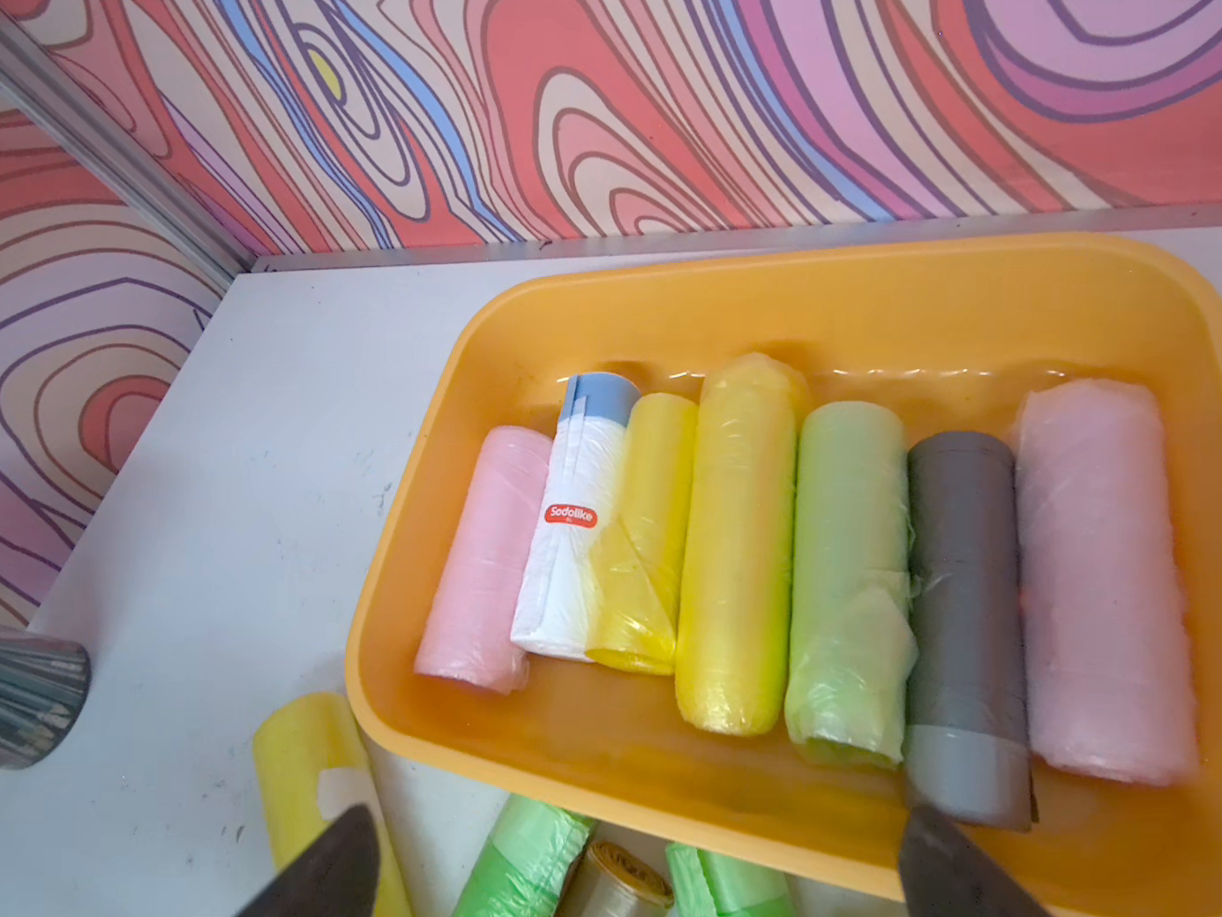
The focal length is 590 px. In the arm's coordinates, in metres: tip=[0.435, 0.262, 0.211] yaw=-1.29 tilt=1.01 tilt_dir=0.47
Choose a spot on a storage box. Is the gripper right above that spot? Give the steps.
Storage box: pixel (826, 285)
Spot straight below the gripper: (745, 856)
Gap right in the image: about 0.059 m
Gap up in the image: about 0.233 m
Image right, in the arm's axes = (cos(yaw), sin(yaw)) = (cos(-1.29), sin(-1.29)) = (0.277, -0.961)
Image up, in the arm's axes = (-sin(yaw), cos(yaw)) = (0.961, 0.277)
Move = gap right * image right + gap up * image up = 0.059 * (0.277, -0.961) + 0.233 * (0.961, 0.277) = (0.240, 0.008) m
Goal = tip + move = (0.435, 0.262) + (0.240, 0.008) = (0.675, 0.270) m
Distance to move = sqrt(0.240^2 + 0.008^2) = 0.240 m
Lined up (within 0.02 m)? 0.240 >= 0.02, so no
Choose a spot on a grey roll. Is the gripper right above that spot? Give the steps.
Grey roll: pixel (964, 616)
Spot straight below the gripper: (745, 856)
Gap right in the image: about 0.089 m
Gap up in the image: about 0.077 m
Image right, in the arm's axes = (cos(yaw), sin(yaw)) = (cos(-1.29), sin(-1.29)) = (0.277, -0.961)
Image up, in the arm's axes = (-sin(yaw), cos(yaw)) = (0.961, 0.277)
Move = gap right * image right + gap up * image up = 0.089 * (0.277, -0.961) + 0.077 * (0.961, 0.277) = (0.099, -0.064) m
Goal = tip + move = (0.435, 0.262) + (0.099, -0.064) = (0.534, 0.198) m
Distance to move = sqrt(0.099^2 + (-0.064)^2) = 0.118 m
Lined up (within 0.02 m)? 0.118 >= 0.02, so no
